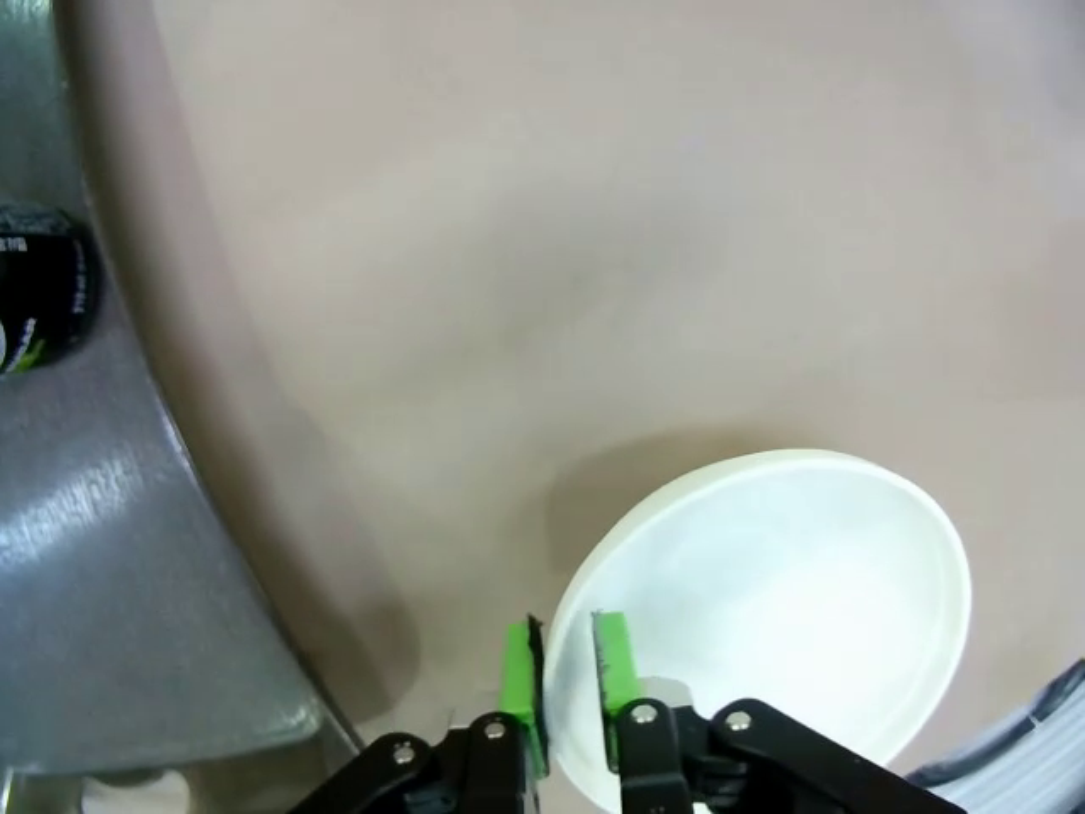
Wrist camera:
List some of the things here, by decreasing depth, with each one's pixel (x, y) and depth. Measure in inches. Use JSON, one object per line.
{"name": "gray metal tray", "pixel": [134, 631], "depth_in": 6.9}
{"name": "black can", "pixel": [48, 272], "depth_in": 4.8}

